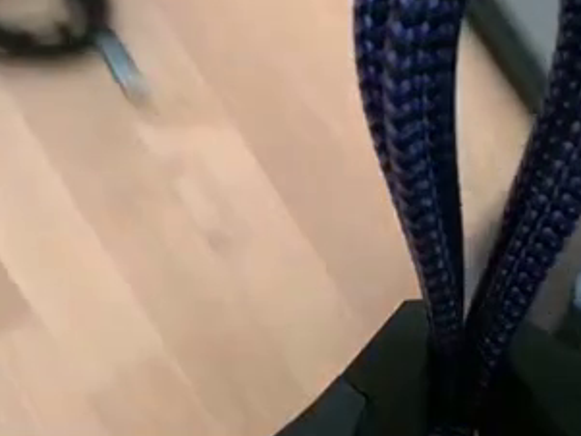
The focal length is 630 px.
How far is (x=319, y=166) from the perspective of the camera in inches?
13.74

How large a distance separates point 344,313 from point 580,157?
0.892 feet

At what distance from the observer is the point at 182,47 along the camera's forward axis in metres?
0.36

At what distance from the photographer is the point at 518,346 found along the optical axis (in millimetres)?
79

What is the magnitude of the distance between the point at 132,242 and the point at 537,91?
9.54 inches

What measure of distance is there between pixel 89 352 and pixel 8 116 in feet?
0.43

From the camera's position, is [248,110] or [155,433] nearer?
[155,433]

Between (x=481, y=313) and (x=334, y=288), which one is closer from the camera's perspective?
(x=481, y=313)

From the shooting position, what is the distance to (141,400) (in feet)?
1.07

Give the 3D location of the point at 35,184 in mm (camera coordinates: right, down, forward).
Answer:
(-131, -18, 345)

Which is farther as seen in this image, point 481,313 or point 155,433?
point 155,433

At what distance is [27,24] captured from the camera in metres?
0.36

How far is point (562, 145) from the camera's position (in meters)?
0.07

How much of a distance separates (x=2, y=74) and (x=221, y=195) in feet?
0.44

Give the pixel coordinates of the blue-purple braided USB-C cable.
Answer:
(406, 80)

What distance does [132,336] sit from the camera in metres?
0.33

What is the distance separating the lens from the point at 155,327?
1.091 feet

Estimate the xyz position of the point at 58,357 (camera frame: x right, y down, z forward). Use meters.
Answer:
(-0.114, 0.070, 0.329)
